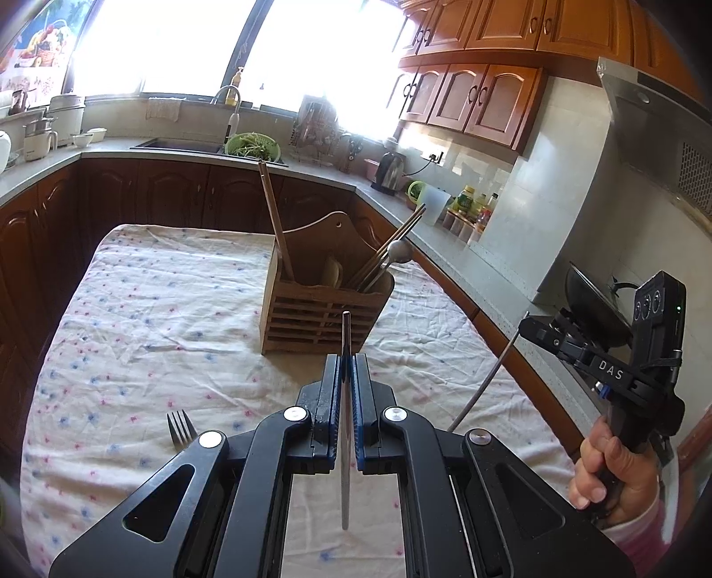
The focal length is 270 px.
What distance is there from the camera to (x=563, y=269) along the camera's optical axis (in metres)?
0.73

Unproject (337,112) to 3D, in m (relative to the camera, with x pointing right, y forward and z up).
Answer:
(-0.030, 1.406, 1.081)

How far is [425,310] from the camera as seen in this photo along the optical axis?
58.5cm

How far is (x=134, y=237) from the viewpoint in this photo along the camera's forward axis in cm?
42.6

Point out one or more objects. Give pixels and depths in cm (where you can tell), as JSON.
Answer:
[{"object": "thin metal utensil", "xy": [345, 445]}, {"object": "green colander", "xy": [252, 146], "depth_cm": 125.6}, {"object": "metal spoon", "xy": [399, 250], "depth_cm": 34.3}, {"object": "wooden utensil holder", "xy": [321, 302], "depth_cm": 31.8}, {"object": "fork", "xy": [180, 429], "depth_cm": 21.1}, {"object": "kitchen counter", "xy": [467, 253]}]

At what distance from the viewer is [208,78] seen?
122.8 cm

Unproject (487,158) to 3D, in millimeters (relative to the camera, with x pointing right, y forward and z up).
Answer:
(770, 1185, 709)

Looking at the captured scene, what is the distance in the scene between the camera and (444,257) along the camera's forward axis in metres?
0.79

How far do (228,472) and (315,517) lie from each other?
0.21 m

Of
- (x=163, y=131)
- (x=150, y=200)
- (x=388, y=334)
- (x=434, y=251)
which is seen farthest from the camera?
(x=163, y=131)

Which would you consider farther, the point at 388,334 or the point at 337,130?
the point at 337,130

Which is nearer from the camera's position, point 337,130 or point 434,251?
point 434,251

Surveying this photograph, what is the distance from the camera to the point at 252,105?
1.37 metres

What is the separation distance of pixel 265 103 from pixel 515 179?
1.55 metres

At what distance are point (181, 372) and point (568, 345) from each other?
0.38 meters

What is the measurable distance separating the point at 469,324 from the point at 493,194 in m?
0.90

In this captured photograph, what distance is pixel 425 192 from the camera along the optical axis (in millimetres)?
1084

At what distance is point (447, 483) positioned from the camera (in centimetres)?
4.4
